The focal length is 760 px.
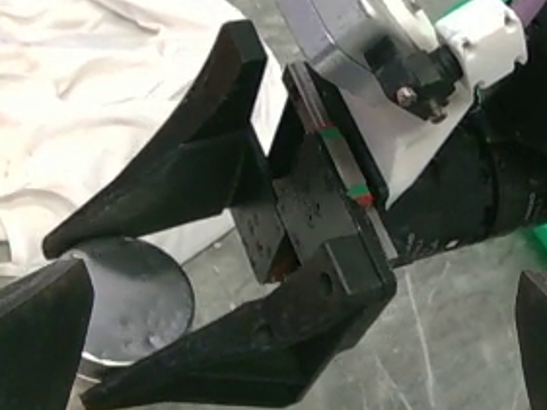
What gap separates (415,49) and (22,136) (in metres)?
0.32

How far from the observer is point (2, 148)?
1.489 feet

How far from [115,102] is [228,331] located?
30.0cm

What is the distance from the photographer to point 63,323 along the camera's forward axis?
13.9 centimetres

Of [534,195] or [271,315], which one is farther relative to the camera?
[534,195]

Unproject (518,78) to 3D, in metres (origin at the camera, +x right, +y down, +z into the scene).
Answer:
(0.082, -0.042, 0.247)

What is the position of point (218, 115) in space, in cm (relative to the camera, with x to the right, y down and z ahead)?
(-1.8, -3.1, 26.7)

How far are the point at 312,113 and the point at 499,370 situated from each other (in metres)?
0.34

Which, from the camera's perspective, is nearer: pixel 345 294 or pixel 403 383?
pixel 345 294

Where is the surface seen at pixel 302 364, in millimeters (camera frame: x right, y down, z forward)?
(11, 56, 270)

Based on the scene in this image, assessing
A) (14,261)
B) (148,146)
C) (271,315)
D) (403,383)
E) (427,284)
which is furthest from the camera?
(427,284)

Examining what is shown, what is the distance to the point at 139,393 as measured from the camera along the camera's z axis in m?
0.26

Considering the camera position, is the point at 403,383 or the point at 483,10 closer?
the point at 483,10

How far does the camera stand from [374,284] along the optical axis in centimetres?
21.7

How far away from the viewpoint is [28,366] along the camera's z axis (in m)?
0.12

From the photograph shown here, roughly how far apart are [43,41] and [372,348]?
301 millimetres

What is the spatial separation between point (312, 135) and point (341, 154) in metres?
0.01

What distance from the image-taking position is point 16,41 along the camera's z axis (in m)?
0.51

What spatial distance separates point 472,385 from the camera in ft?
1.66

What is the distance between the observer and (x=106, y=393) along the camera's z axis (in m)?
0.27

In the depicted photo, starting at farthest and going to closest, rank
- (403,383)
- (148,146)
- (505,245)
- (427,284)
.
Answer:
1. (505,245)
2. (427,284)
3. (403,383)
4. (148,146)

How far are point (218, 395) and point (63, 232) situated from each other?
86 millimetres

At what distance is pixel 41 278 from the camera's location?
0.14 meters
